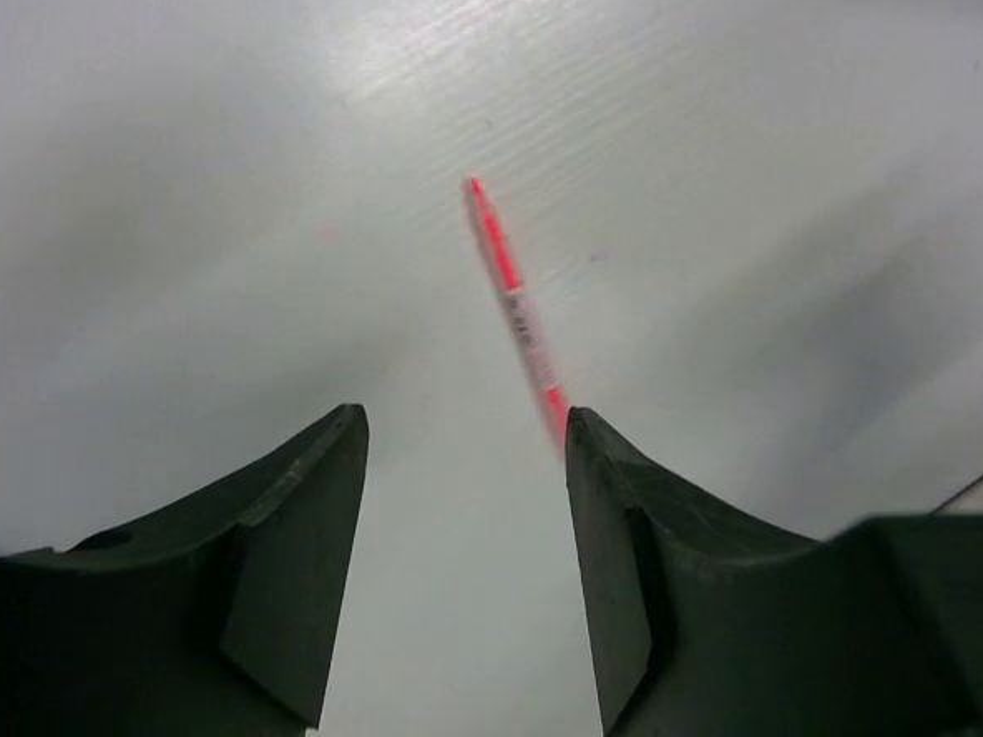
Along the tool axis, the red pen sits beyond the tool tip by 3.8 in.
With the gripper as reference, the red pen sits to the right.
